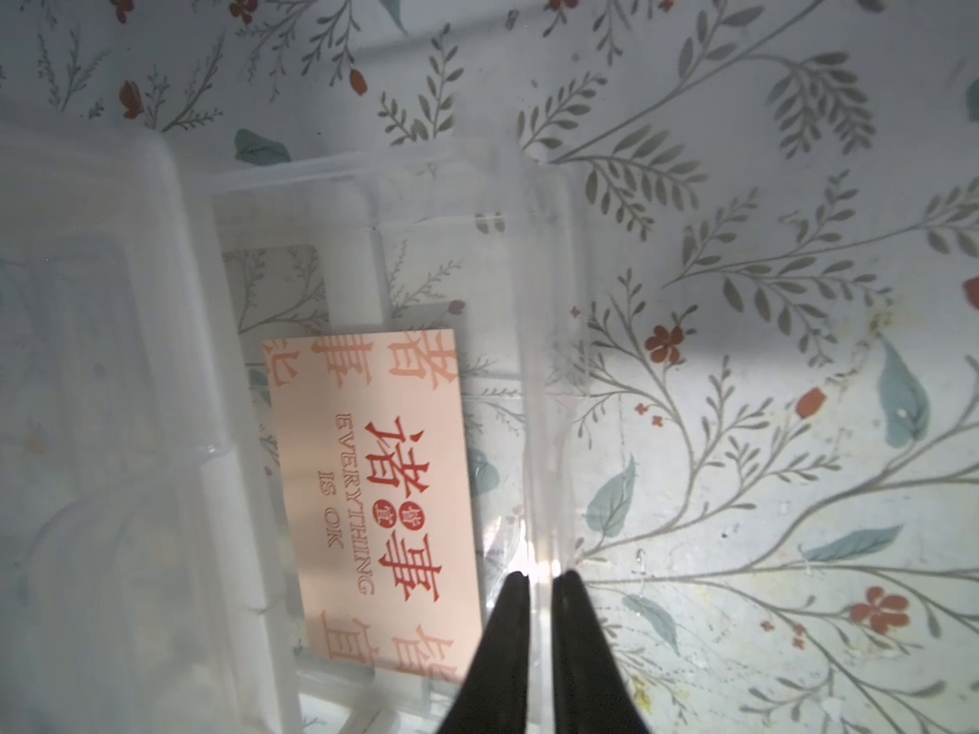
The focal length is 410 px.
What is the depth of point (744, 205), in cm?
12.8
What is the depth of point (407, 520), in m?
0.172
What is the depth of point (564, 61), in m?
0.137
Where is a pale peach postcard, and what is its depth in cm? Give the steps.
Pixel: (366, 404)
Opposite edges: (358, 334), (390, 667)
Apparent size = √((390 − 358)² + (667 − 334)²) = 335 px
Actual size ≈ 14.3 cm
Distance from the camera = focal length × actual size / apparent size = 410 × 14.3 / 335 = 17.5 cm
